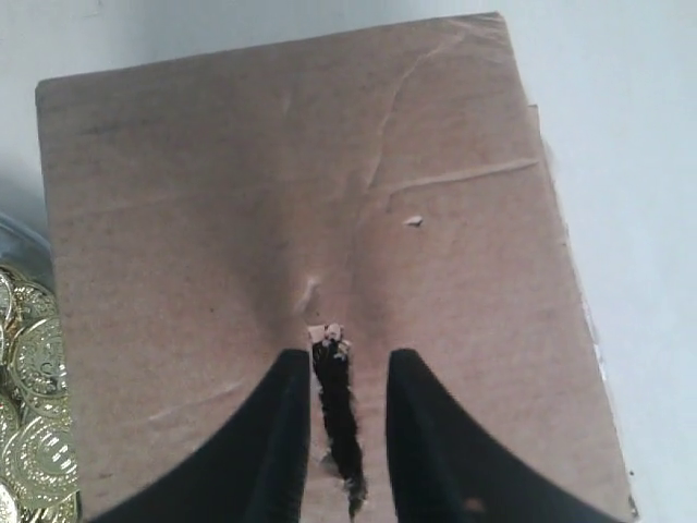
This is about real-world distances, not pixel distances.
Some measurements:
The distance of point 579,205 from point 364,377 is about eighteen centimetres.
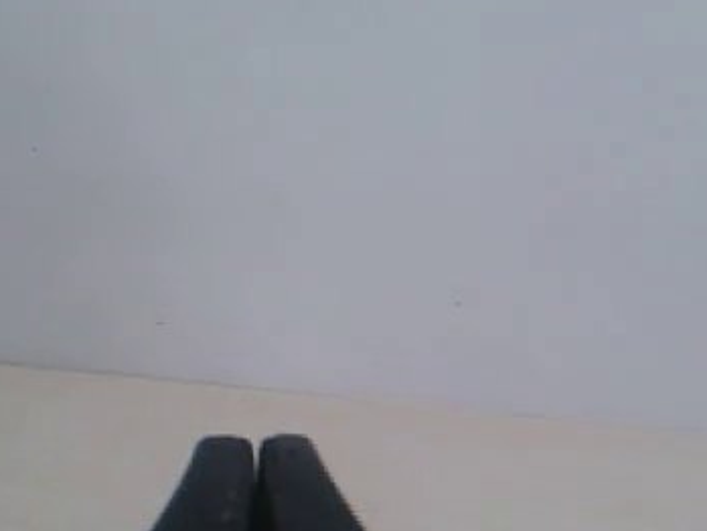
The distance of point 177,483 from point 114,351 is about sixteen centimetres.
